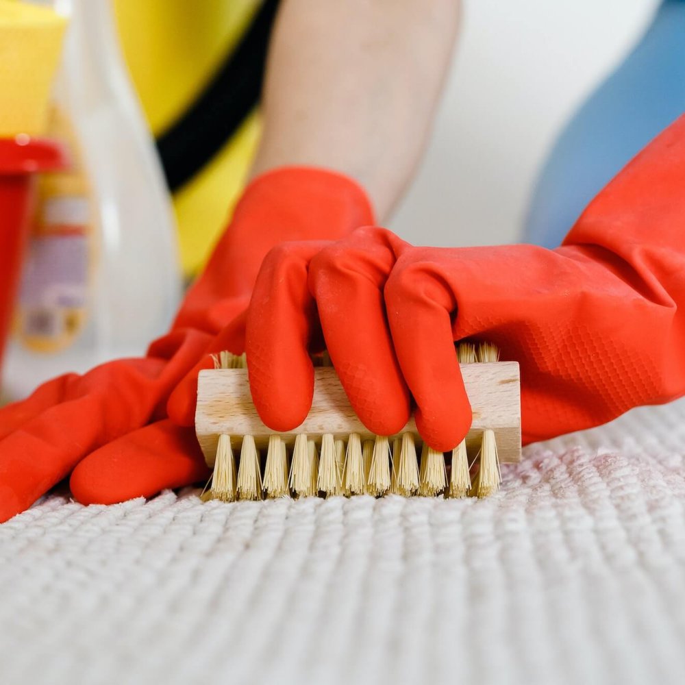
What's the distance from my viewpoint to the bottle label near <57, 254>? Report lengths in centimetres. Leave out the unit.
65.4
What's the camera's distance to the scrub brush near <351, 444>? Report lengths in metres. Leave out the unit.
0.354
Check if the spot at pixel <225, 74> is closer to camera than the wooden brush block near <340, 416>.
No
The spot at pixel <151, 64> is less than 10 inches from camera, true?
No
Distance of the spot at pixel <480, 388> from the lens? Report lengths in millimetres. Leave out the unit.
345
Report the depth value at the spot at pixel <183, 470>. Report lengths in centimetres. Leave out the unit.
38.0
